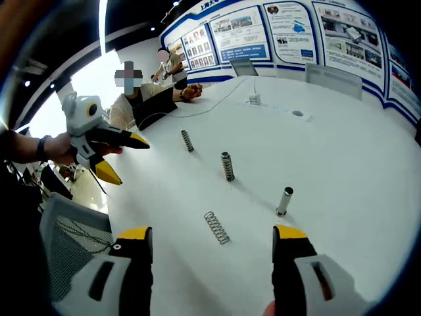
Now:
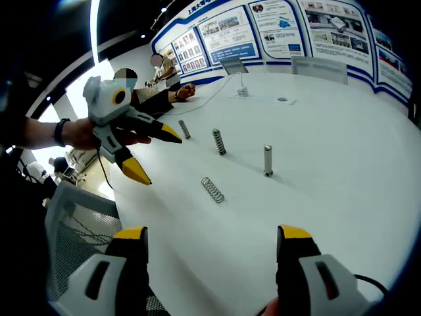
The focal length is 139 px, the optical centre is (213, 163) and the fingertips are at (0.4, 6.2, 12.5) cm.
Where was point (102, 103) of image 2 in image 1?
[77, 115]
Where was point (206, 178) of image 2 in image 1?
[211, 212]
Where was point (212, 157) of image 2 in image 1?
[218, 182]
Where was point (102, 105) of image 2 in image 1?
[78, 117]
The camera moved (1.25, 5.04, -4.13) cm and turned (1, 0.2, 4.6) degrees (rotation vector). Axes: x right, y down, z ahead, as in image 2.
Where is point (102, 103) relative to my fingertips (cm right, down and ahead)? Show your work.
Match in image 1: (77, 115)
Lens distortion: too large to triangulate
Depth by eye ≈ 13.7 cm
Right of the camera ≈ -15.9 cm
Down from the camera ≈ -8.6 cm
Offset = (right, down, depth) − fingertips = (-15.9, -8.6, 13.7) − (0.4, 6.2, 12.5) = (-16.3, -14.8, 1.2) cm
If I closed now, would that point be between the fingertips? no
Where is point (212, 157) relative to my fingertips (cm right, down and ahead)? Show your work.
Match in image 1: (218, 182)
Lens distortion: small
With the camera's turn undone = (218, 182) rotated by (-1, -0.2, -4.6) degrees = (219, 184)
Parallax in y = 184 − 157 = 27 px
Pixels from centre = 184 − 163 = 21 px
Depth = (focal length × move down − pixels from centre × move ahead) ÷ parallax = (139 × 5.04 − 21 × (-4.13)) ÷ 27 = (700.56 − (-86.73)) ÷ 27 = 787.29 ÷ 27 = 29.2 cm
Right of the camera = (x − centre x) × depth ÷ focal length = (212 − 213) × 29.2 ÷ 139 = -0.2 cm
Down from the camera = (y − centre y) × depth ÷ focal length = (157 − 163) × 29.2 ÷ 139 = -1.3 cm
Offset = (right, down, depth) − fingertips = (-0.2, -1.3, 29.2) − (0.4, 6.2, 12.5) = (-0.6, -7.5, 16.7) cm
If I closed now, would that point be between the fingertips? no
